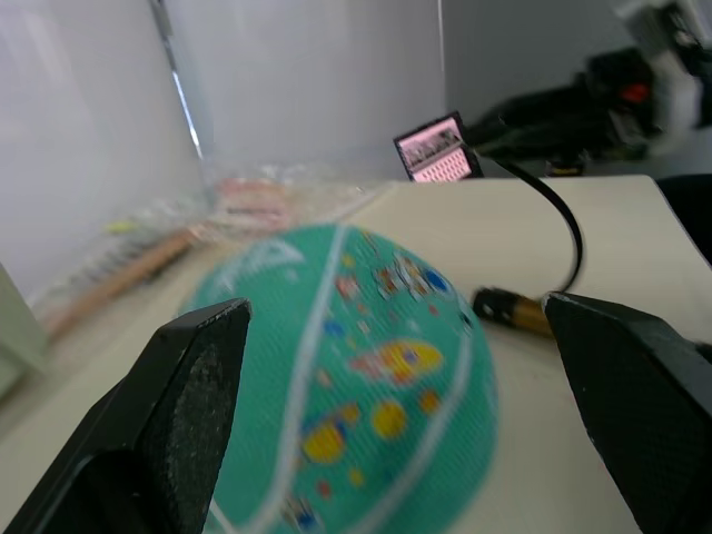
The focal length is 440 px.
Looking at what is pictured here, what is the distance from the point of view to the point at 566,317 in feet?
0.31

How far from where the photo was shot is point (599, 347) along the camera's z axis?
0.08 metres

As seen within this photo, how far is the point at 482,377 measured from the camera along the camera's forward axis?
0.18m

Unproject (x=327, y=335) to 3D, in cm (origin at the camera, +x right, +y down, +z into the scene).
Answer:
(-1.0, 2.5, 16.4)

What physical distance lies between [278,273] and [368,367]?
58 mm

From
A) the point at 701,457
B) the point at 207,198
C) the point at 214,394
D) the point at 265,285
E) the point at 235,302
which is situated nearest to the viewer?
the point at 701,457

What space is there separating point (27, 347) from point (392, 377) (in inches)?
14.50

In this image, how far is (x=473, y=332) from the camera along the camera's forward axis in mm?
190

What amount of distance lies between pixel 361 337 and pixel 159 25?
91.2 centimetres

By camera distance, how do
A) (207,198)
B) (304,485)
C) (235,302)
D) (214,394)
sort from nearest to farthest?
(214,394)
(235,302)
(304,485)
(207,198)

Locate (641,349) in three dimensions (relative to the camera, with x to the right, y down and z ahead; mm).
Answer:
(46, 13, 69)

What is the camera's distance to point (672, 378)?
6.2cm

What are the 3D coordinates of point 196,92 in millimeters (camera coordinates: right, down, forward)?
(-340, -378, 920)

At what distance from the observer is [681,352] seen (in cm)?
6.7

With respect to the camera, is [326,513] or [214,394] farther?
[326,513]

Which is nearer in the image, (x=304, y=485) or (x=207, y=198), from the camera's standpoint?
(x=304, y=485)

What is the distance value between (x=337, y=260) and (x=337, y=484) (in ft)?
0.29

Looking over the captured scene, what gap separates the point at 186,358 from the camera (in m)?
0.07

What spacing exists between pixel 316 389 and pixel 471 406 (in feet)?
0.21

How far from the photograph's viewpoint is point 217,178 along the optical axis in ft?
2.58

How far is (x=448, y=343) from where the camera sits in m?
0.17

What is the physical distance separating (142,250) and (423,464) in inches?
21.58
